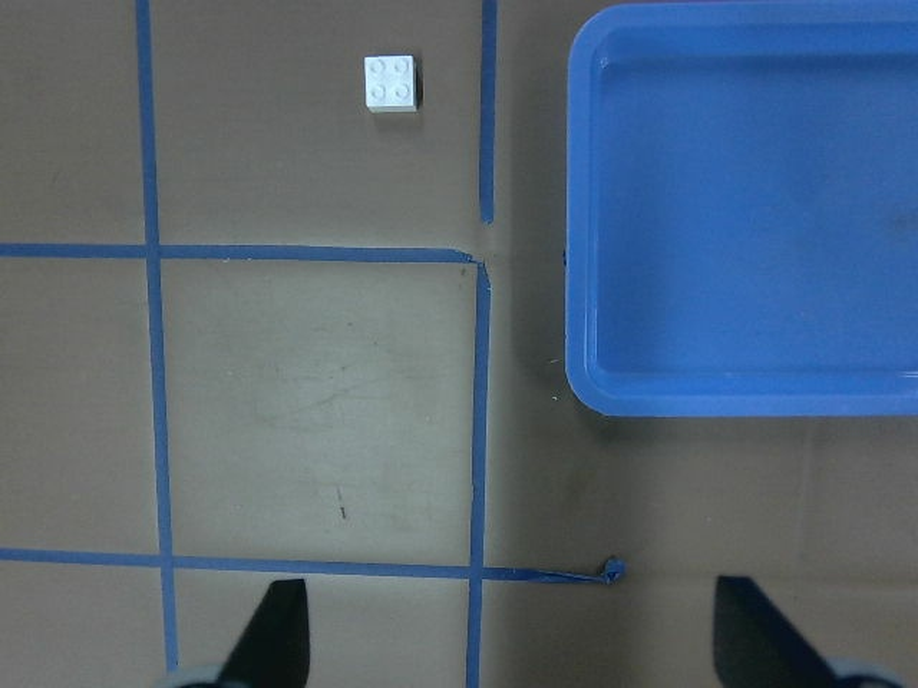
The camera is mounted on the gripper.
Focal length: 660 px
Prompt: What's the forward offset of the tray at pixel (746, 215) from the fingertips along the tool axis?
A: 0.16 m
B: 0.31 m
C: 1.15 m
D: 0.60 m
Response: B

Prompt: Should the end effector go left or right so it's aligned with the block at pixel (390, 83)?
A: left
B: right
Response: A

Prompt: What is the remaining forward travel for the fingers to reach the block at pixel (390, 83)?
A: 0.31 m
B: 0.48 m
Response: A

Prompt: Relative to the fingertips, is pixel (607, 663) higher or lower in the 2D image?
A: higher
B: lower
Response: B

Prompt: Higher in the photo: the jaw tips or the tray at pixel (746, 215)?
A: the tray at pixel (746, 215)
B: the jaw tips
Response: A

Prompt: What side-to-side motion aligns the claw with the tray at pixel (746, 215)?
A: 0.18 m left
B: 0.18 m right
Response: B

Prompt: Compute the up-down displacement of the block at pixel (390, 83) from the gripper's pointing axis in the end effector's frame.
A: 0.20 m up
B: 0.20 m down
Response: A

